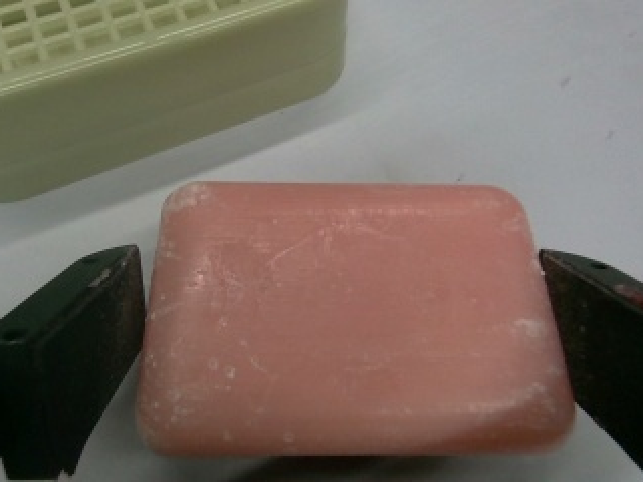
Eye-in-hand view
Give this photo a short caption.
Pink bar held between gripper fingers
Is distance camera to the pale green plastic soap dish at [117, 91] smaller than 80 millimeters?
no
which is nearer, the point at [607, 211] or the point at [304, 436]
the point at [304, 436]
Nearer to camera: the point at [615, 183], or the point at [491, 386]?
the point at [491, 386]
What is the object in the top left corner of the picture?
It is a pale green plastic container with a grid-like top, possibly a soap dish.
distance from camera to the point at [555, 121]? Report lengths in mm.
roughly 140 millimeters
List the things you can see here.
Pink soap-like bar, pale green plastic container, dark gripper fingers, white surface
